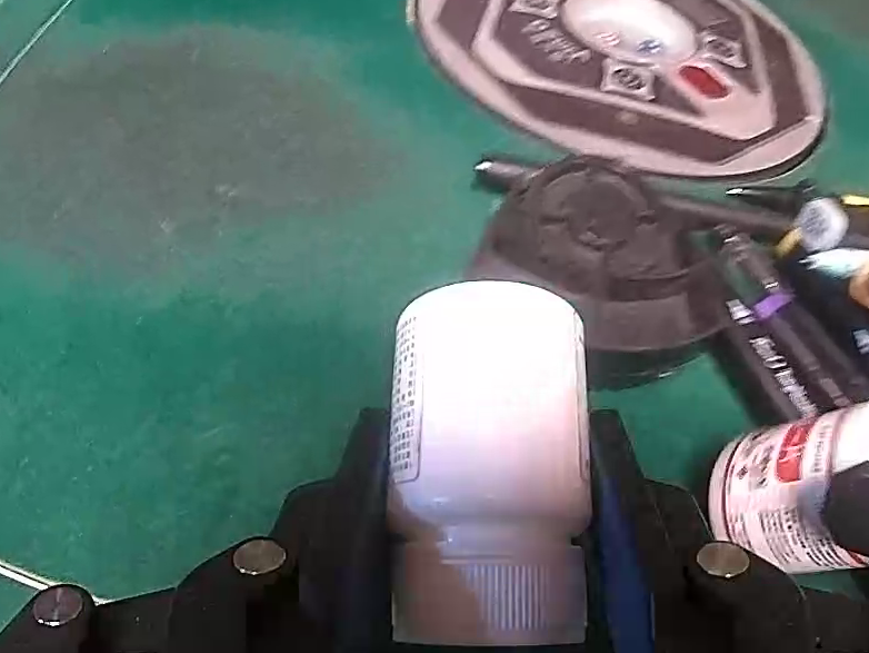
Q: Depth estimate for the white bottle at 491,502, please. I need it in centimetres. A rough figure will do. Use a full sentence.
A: The z-distance from the camera to the white bottle at 491,502 is 9 cm.
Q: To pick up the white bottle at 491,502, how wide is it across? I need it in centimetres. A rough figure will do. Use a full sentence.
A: A gripper closing on the white bottle at 491,502 needs an opening of about 3 cm.
